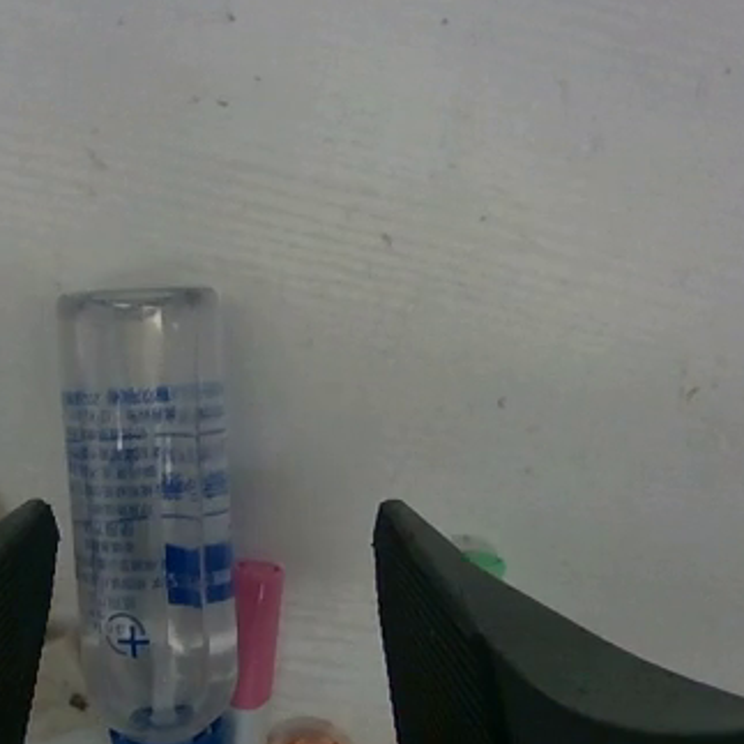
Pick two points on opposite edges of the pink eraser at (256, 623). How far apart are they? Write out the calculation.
Actual size ≈ 3.2 cm
Edge pixels: (255, 708), (258, 563)
Size in pixels = √((258 − 255)² + (708 − 563)²) = 145 px
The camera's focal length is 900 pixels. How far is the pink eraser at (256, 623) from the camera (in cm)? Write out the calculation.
Depth = focal length × actual size / size in pixels = 900 × 3.2 / 145 = 19.9 cm
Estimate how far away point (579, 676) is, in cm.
8.1
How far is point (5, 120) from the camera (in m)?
0.188
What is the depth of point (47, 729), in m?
0.197
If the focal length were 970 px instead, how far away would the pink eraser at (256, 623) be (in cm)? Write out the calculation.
Depth = focal length × actual size / size in pixels = 970 × 3.2 / 145 = 21.4 cm
